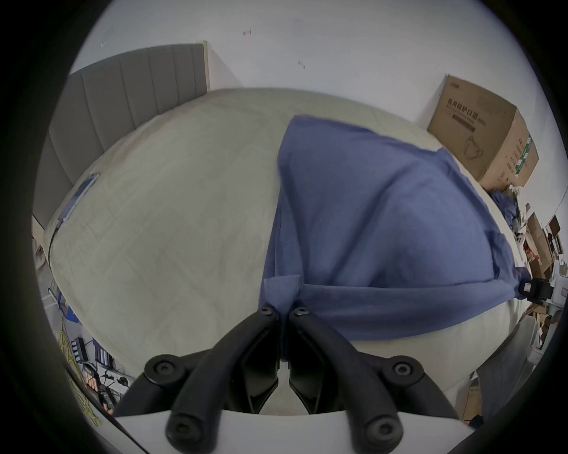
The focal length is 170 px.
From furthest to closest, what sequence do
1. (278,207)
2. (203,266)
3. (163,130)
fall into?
(163,130) → (278,207) → (203,266)

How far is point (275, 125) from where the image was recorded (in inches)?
12.86

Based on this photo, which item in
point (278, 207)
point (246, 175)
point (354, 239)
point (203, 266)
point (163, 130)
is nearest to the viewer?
point (203, 266)

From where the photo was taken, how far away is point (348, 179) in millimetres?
214

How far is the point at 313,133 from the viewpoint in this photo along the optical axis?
0.978ft

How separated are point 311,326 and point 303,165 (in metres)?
0.20

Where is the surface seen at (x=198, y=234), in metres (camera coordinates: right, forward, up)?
(-0.084, 0.151, -0.007)

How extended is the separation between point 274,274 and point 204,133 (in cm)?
33.5

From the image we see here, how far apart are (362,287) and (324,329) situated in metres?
0.06

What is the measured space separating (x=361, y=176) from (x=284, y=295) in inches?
7.92

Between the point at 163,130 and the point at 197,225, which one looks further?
the point at 163,130

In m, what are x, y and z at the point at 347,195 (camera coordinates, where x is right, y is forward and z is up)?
(0.076, 0.193, 0.040)

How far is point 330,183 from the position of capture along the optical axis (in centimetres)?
20.5

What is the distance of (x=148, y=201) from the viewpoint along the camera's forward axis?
0.570ft

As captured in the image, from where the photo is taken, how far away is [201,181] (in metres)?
0.20

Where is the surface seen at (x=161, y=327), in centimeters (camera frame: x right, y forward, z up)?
(-9.9, 9.5, -8.0)

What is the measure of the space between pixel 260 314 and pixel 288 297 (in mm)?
25

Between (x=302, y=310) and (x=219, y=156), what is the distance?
24.7 centimetres

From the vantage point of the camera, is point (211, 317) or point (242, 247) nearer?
point (211, 317)

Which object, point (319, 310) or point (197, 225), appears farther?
point (197, 225)

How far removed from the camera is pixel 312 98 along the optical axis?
586mm

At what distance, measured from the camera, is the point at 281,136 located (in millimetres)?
289

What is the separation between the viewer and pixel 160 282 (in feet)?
0.39
